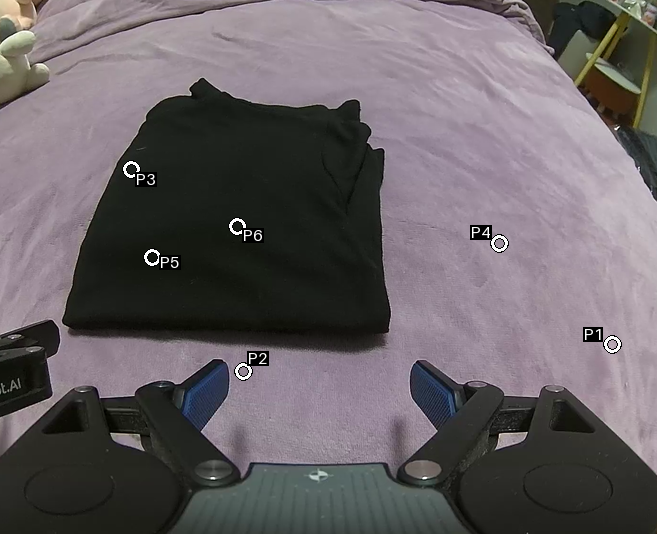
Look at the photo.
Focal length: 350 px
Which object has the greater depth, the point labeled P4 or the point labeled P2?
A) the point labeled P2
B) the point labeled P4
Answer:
B
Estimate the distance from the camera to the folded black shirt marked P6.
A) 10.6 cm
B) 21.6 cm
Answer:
B
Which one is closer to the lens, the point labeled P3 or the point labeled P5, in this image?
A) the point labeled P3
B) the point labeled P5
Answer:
B
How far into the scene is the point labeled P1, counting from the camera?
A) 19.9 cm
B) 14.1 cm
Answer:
A
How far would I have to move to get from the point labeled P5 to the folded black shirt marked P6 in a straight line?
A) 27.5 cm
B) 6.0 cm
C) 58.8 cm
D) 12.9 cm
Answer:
B
